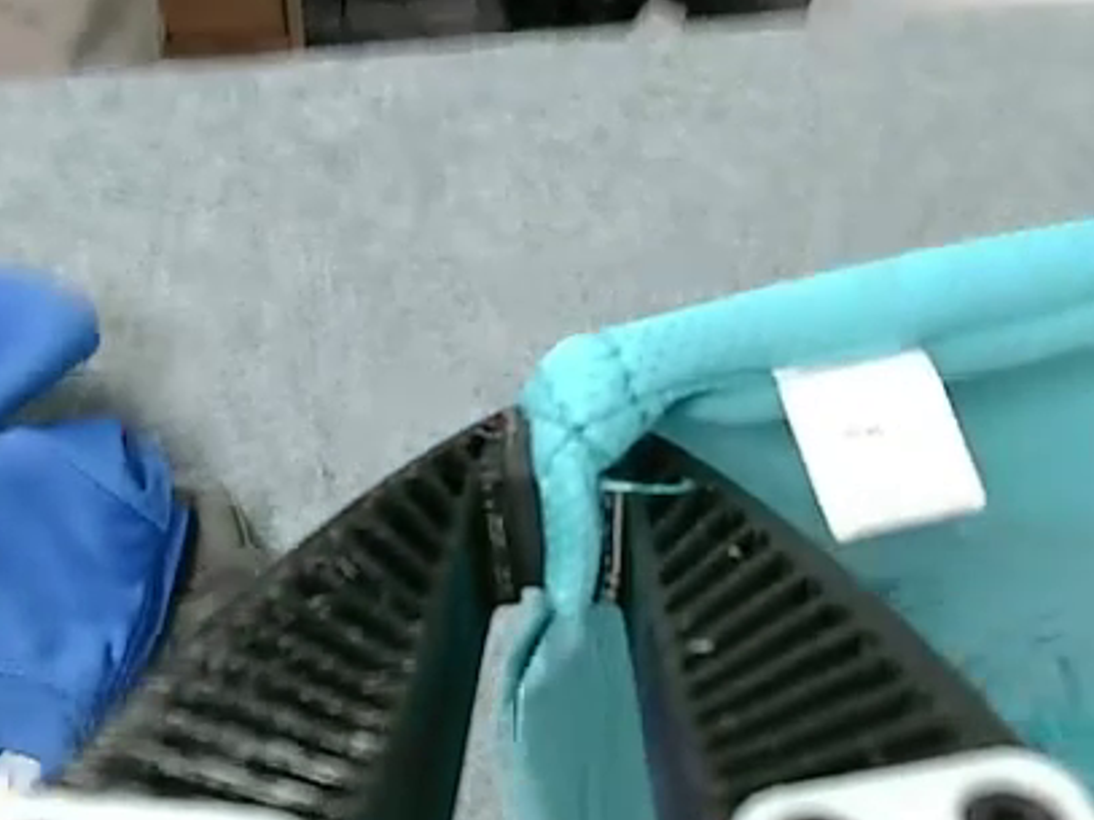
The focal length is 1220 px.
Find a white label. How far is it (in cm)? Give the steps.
Position in the image: (877, 444)
Endpoints: (858, 365), (906, 524)
Size in the image = sqrt((906 - 858)^2 + (524 - 365)^2) = 166 px
Physical size ≈ 1.7 cm
Distance from the camera = focal length * physical size / size in the image = 1220 * 1.7 / 166 = 12.5 cm
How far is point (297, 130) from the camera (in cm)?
60.2
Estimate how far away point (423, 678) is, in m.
0.093
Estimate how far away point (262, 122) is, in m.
0.605
